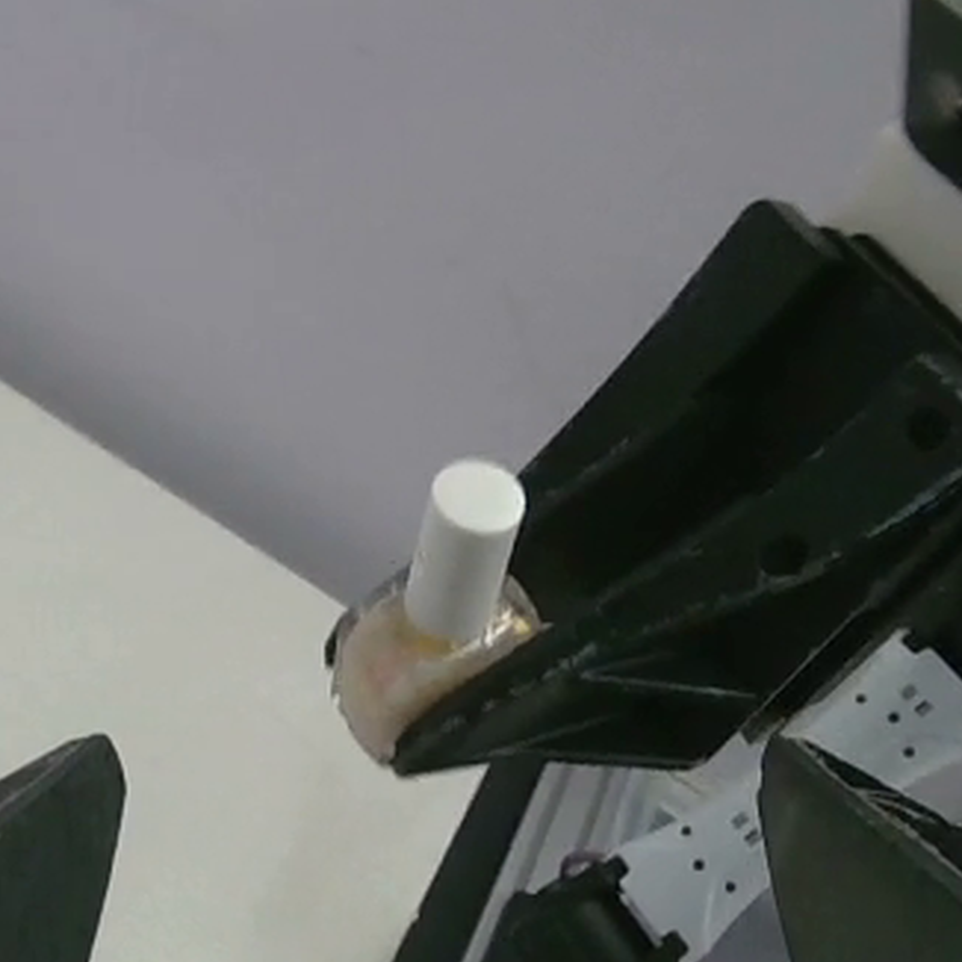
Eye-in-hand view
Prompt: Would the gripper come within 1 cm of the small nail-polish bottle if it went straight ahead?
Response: no

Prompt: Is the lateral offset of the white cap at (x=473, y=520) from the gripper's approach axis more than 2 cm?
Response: no

